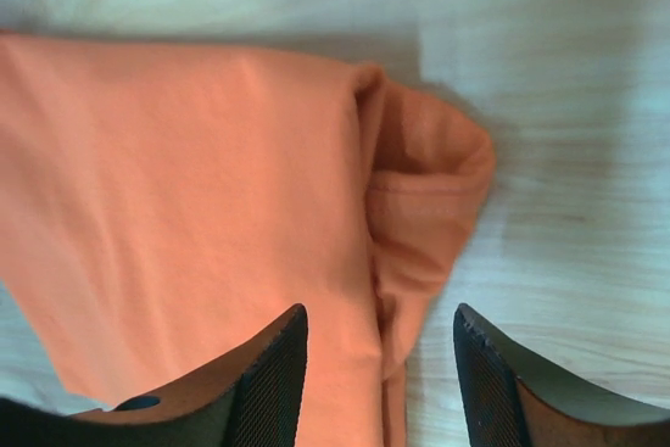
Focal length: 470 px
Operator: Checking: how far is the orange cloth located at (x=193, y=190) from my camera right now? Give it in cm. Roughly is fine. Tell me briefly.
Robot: 17 cm.
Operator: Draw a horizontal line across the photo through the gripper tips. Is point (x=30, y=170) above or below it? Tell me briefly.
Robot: Point (x=30, y=170) appears above the gripper tips in the photo.
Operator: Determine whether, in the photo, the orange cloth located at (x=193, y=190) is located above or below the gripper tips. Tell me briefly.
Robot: In the photo, the orange cloth located at (x=193, y=190) is above the gripper tips.
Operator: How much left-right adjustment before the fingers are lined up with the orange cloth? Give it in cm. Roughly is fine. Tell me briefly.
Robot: 7 cm left, approximately.
